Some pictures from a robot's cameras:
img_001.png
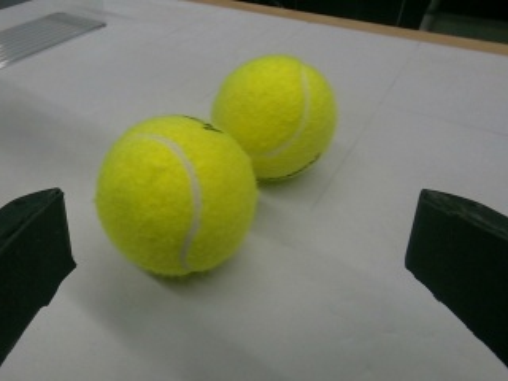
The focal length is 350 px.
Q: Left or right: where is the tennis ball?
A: left
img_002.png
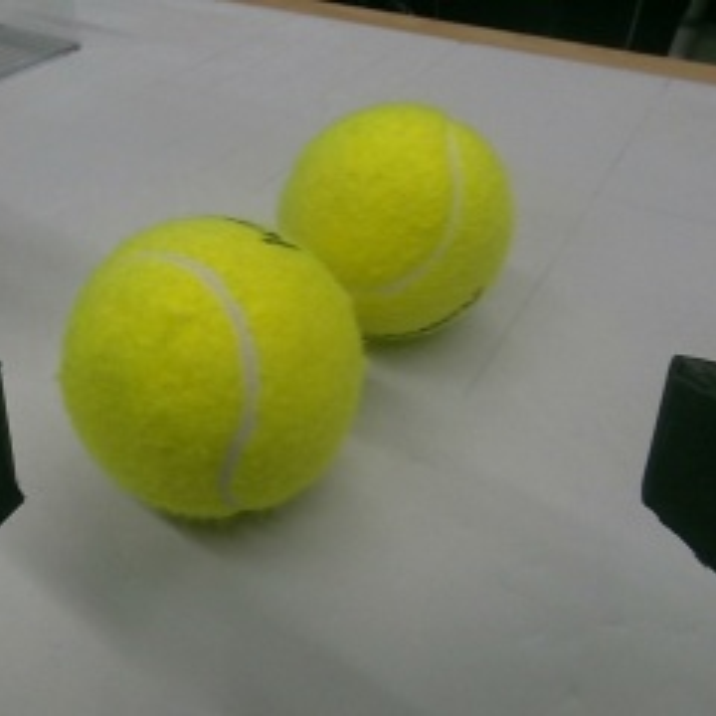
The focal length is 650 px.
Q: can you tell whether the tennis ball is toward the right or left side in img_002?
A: left
